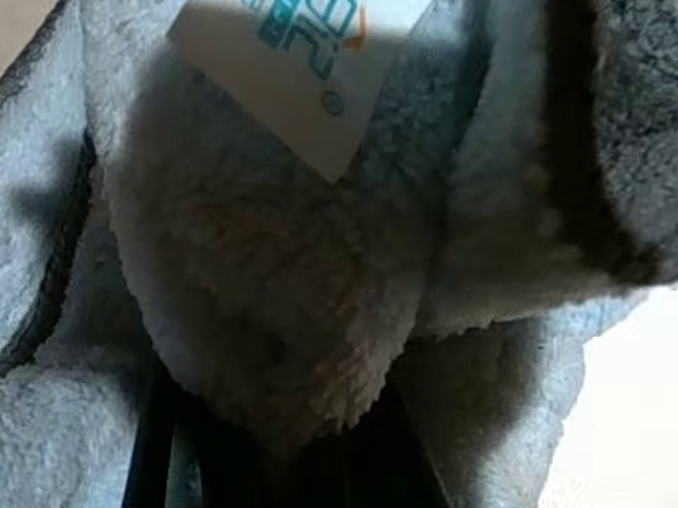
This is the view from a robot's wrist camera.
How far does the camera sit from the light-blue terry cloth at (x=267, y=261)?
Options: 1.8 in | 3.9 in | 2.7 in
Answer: 3.9 in
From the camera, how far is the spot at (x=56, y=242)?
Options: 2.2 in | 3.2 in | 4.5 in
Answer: 4.5 in
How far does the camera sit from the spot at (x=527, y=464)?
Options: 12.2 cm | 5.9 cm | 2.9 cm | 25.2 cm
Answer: 12.2 cm
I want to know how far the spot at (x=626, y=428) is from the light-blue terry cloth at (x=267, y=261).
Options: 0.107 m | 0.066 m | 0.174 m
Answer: 0.066 m
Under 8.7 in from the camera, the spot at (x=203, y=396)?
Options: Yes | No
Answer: Yes
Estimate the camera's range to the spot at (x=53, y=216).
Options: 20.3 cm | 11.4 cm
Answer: 11.4 cm
